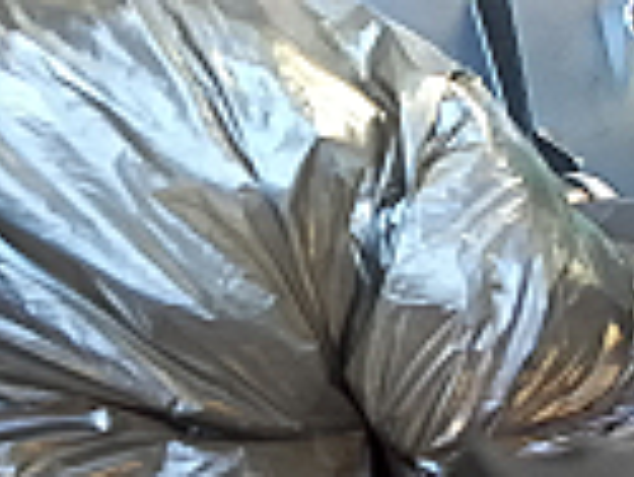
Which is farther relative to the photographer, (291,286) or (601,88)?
(601,88)

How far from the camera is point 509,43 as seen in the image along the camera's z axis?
0.483 m

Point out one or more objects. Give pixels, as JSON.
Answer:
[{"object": "trash bag", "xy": [185, 241]}]

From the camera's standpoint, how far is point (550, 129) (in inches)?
19.20

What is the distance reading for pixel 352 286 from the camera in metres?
0.126

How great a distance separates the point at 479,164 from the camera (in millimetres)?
124

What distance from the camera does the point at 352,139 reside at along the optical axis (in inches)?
4.88

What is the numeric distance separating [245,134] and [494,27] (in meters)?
0.446

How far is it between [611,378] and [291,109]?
0.111 meters

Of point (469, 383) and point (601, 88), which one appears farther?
point (601, 88)

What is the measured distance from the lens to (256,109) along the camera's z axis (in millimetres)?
125

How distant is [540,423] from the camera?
117mm

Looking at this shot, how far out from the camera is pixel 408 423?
11.8 cm

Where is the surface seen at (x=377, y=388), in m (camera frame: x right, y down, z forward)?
(0.016, 0.039, 0.120)

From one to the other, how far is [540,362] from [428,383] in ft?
0.095

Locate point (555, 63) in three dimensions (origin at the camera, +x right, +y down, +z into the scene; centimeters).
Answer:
(26.5, -19.5, 50.7)

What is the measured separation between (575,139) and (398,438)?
466mm
